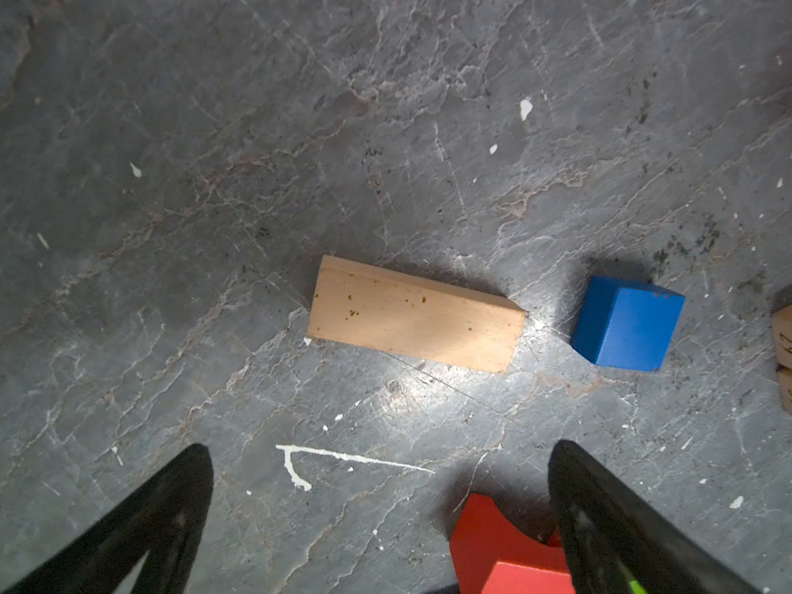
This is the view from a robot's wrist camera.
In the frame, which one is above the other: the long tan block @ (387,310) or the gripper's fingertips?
The long tan block @ (387,310).
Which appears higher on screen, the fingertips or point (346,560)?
The fingertips.
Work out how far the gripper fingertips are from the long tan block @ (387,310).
About 4 cm.
